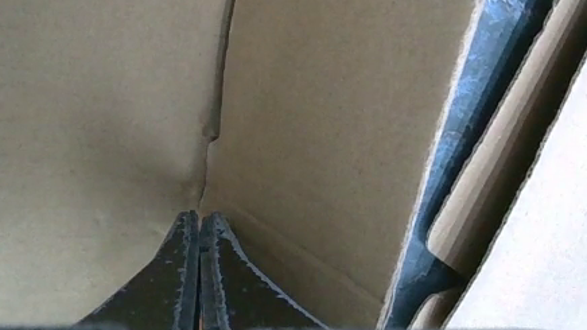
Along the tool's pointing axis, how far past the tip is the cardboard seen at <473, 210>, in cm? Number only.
4.5

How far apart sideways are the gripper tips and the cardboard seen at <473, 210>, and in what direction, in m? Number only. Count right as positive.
0.105

